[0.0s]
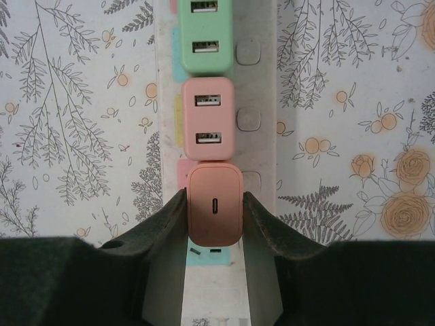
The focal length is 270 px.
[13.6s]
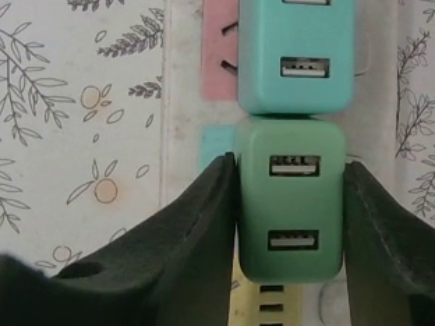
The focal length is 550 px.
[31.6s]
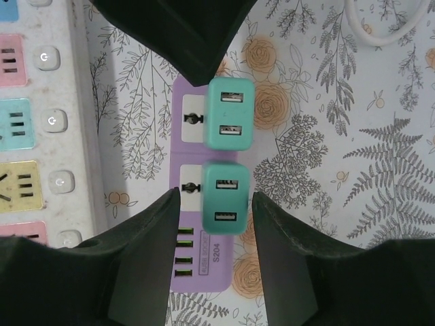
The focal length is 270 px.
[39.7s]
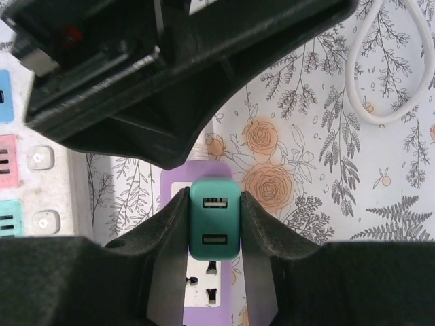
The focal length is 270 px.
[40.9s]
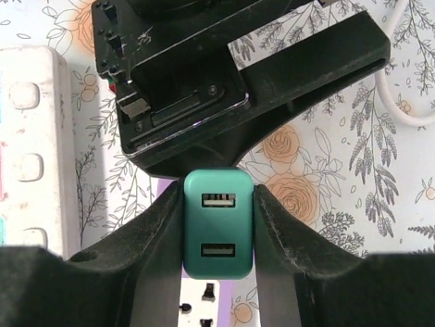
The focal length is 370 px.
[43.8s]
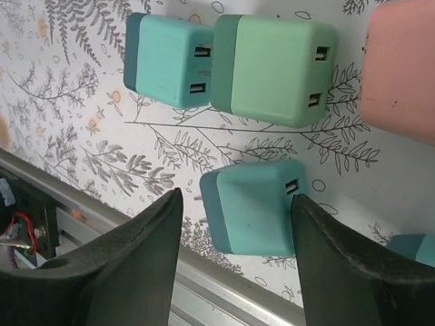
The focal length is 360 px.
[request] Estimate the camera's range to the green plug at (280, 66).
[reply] Looks like 13.2 centimeters.
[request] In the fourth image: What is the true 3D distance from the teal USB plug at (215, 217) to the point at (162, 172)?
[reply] roughly 6.4 centimeters
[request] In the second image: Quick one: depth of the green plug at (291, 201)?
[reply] It's roughly 13.3 centimeters from the lens.
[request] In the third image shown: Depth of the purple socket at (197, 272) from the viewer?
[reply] Around 19.6 centimeters.
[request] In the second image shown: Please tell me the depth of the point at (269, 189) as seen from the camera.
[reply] Somewhere near 13.3 centimeters.
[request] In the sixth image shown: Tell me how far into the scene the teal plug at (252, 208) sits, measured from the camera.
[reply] It's about 15.7 centimeters away.
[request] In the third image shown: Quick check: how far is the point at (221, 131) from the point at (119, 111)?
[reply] About 10.8 centimeters.
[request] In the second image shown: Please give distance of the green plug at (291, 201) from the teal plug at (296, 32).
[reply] Close to 4.1 centimeters.
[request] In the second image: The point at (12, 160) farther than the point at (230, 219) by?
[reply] Around 8.8 centimeters, I think.
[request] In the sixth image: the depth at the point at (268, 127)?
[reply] 17.3 centimeters.
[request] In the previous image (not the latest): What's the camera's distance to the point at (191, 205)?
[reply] 13.2 centimeters from the camera.
